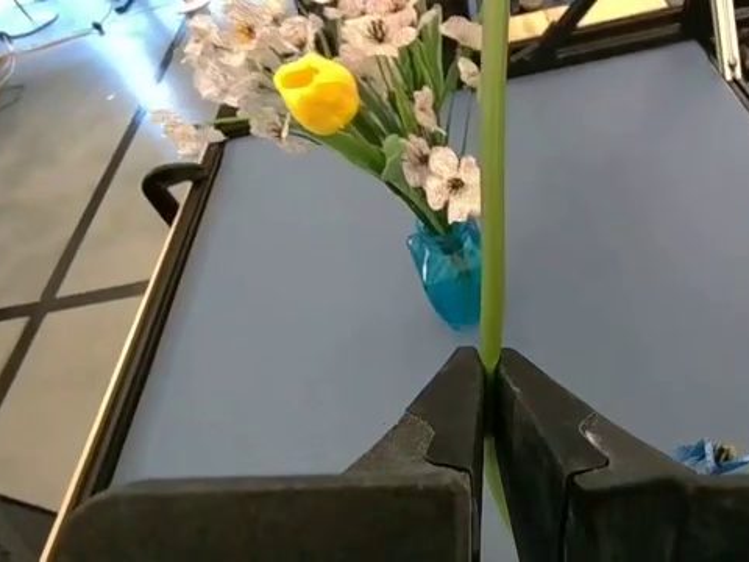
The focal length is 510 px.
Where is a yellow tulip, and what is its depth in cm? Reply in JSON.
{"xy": [319, 94], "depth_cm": 22.4}
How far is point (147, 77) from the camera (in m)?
2.868
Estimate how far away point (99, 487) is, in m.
0.464
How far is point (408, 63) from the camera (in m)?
0.274
